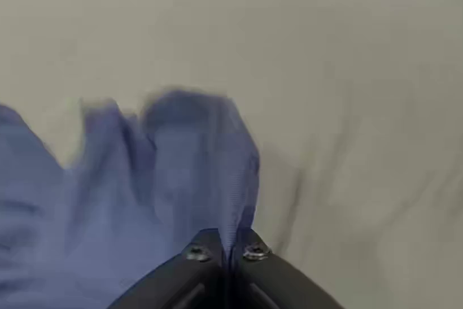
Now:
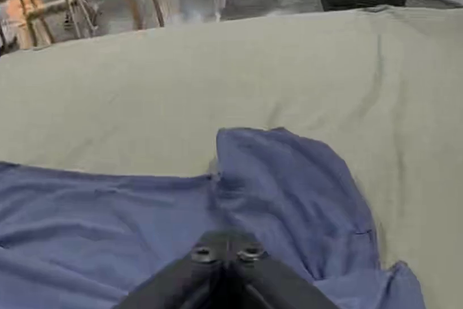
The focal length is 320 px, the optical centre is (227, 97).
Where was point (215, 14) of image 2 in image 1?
out of view
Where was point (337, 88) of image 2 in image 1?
[433, 108]
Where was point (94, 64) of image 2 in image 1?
out of view
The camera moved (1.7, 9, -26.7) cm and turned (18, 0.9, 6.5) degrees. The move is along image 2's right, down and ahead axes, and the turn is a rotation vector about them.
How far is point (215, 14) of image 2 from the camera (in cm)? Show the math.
In image 1: out of view, so can't triangulate
Depth by eye: about 319.6 cm
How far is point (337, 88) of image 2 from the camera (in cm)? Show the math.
In image 1: (433, 108)
Lens distortion: too large to triangulate
Depth by eye: about 54.0 cm
